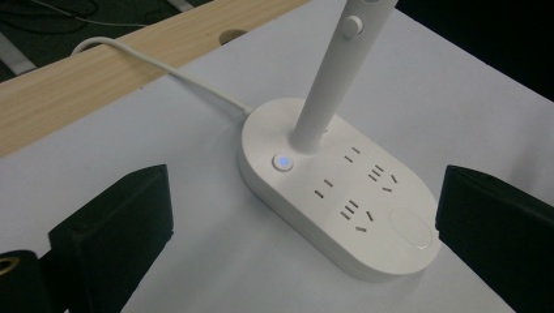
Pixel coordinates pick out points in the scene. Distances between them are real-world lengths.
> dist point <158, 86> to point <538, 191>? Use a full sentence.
The estimated distance from point <538, 191> to point <158, 86> is 16.0 inches.
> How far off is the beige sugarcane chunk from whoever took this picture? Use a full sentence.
I can't answer that: there isn't a beige sugarcane chunk in the photo.
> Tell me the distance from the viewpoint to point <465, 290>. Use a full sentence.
The z-distance from the camera to point <465, 290> is 8.9 inches.
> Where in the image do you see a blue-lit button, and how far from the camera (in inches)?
<282, 162>, 8.5 inches
